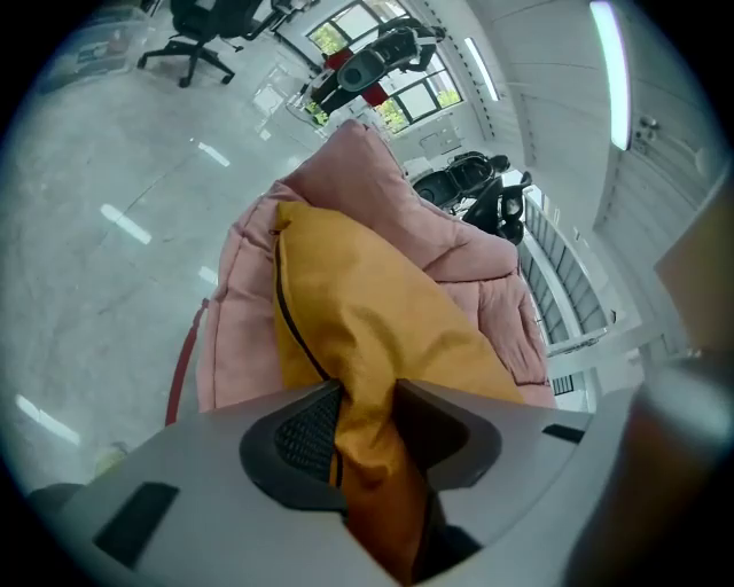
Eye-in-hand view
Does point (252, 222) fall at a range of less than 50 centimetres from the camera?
yes
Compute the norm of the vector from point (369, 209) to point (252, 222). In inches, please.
roughly 7.5 inches
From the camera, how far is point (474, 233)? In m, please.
roughly 0.460 metres
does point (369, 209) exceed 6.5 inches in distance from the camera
yes
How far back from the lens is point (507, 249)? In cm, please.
roughly 49.2 centimetres
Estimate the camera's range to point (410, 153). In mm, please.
roughly 3443 millimetres
